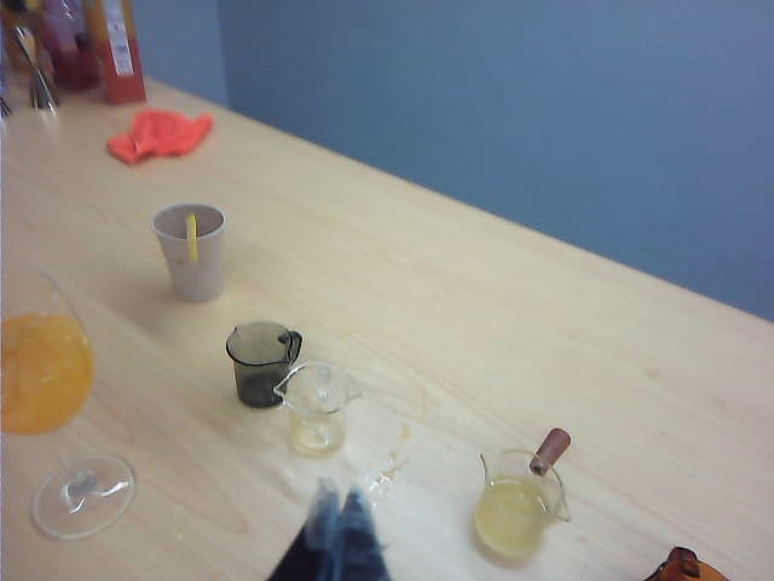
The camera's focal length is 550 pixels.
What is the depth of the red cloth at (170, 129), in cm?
89.0
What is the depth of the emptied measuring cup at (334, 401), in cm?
53.5
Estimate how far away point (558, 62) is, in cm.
151.0
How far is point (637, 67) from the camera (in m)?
1.378
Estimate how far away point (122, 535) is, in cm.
41.4
